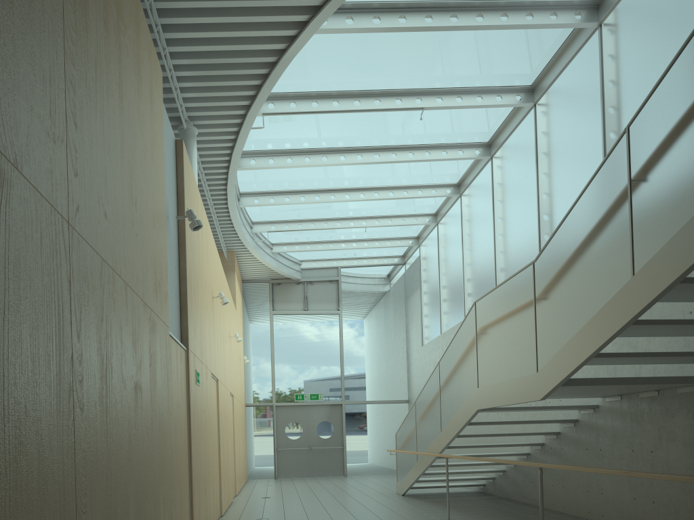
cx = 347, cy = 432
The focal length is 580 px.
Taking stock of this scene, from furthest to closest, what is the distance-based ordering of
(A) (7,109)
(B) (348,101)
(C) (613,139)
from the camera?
1. (B) (348,101)
2. (C) (613,139)
3. (A) (7,109)

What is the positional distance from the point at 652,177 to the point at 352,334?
1333 cm

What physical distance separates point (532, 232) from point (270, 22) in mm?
4679

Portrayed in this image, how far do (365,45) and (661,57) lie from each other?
3.34m

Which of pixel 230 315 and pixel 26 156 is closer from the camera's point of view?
pixel 26 156

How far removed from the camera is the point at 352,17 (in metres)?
6.39

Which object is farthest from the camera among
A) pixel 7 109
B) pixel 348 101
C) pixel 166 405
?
pixel 348 101

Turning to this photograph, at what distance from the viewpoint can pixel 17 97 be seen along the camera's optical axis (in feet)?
6.28

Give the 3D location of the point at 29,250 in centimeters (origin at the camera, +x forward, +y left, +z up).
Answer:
(198, 109, 62)

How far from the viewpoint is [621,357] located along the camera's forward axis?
4.47 m

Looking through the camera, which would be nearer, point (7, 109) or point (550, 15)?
point (7, 109)

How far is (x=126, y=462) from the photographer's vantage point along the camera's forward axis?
3.17 meters

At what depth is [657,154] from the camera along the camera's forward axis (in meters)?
3.47

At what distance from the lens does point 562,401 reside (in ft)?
25.7

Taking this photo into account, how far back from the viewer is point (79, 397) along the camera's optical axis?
8.00 feet

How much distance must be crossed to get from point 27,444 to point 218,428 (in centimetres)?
668

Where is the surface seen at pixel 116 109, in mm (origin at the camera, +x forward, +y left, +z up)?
(3171, 1271, 1780)

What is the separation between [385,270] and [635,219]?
13569 millimetres

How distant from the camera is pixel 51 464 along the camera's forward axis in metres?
2.11

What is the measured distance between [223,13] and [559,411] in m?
6.06

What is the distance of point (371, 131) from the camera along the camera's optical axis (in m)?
9.21

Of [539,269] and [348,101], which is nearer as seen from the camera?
[539,269]

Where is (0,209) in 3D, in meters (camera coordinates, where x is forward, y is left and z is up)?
(1.77, 1.07, 0.69)
